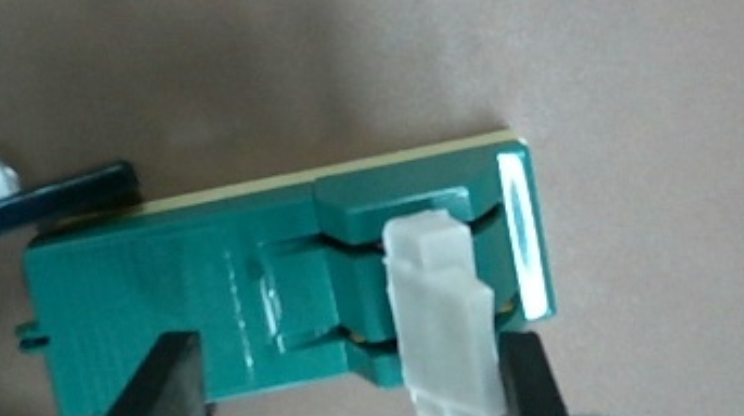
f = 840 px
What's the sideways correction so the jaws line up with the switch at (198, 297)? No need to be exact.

3 centimeters to the left

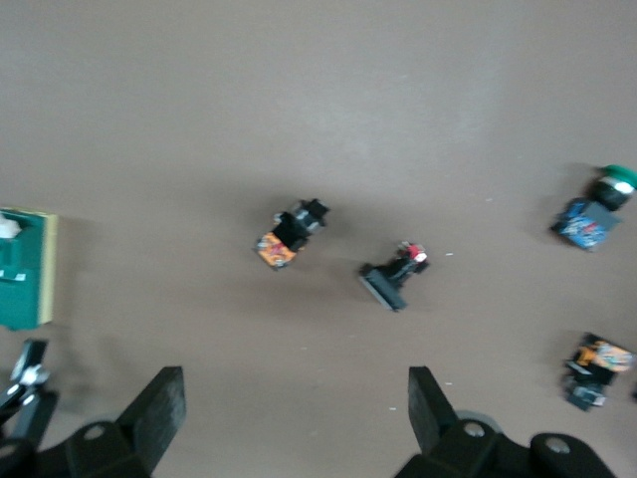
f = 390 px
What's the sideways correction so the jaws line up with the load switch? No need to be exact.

28 centimeters to the left

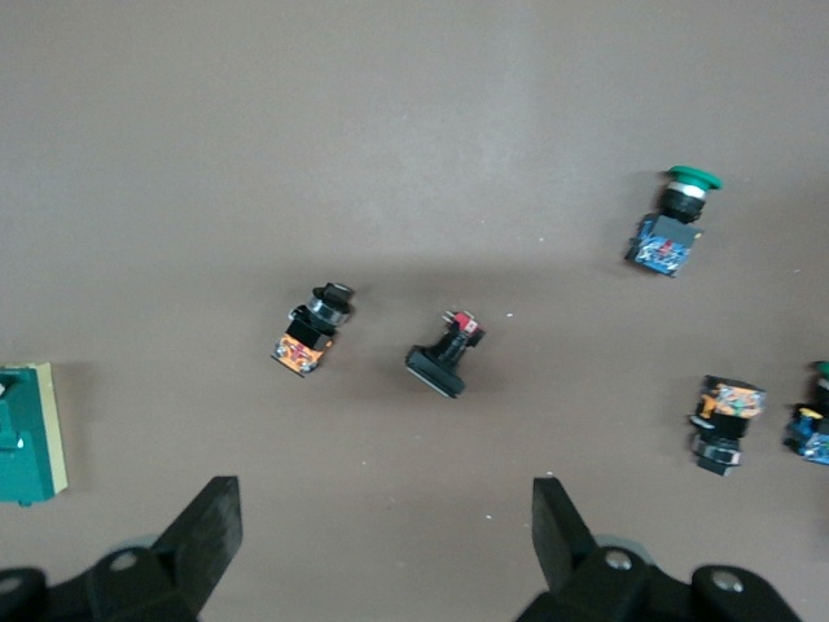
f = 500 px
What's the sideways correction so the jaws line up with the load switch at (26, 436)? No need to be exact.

32 centimeters to the left

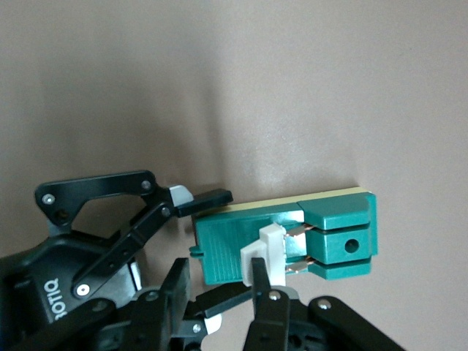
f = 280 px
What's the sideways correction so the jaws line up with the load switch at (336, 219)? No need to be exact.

7 centimeters to the right

